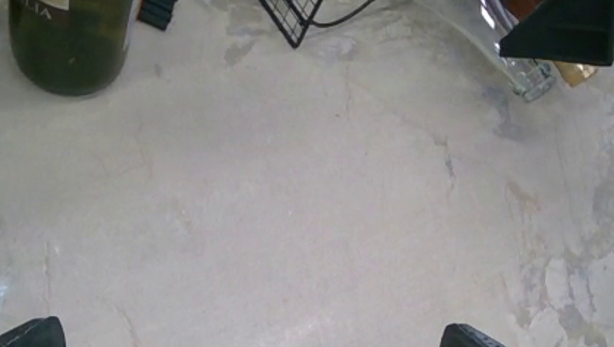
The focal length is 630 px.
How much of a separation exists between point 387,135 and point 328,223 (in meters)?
0.099

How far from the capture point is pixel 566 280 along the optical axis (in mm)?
505

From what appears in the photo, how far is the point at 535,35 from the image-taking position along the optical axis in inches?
17.95

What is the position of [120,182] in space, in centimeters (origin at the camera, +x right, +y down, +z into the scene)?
(-11.9, 0.6, 40.1)

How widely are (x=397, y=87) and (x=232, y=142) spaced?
0.162 m

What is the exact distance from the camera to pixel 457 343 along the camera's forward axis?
5.24 inches

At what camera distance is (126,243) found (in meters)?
0.383

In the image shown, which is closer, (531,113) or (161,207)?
(161,207)

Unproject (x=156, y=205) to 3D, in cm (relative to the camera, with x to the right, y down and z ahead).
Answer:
(-9.7, 2.1, 40.2)

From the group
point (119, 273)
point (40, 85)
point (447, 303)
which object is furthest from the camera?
point (447, 303)

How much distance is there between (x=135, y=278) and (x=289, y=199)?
122mm

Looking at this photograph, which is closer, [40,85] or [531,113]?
[40,85]

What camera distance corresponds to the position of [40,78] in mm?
396

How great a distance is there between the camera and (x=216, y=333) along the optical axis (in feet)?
1.239

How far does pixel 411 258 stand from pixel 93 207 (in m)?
0.224

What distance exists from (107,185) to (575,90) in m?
0.451

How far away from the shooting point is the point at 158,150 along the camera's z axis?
1.384 ft

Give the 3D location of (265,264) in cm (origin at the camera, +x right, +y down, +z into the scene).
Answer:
(-2.7, 6.0, 41.2)

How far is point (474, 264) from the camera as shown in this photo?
477 millimetres

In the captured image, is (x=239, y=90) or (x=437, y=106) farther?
(x=437, y=106)

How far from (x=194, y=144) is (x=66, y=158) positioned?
8.5 cm

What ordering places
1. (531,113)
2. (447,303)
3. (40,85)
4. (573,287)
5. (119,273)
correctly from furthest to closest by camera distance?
(531,113)
(573,287)
(447,303)
(40,85)
(119,273)

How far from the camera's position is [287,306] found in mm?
404
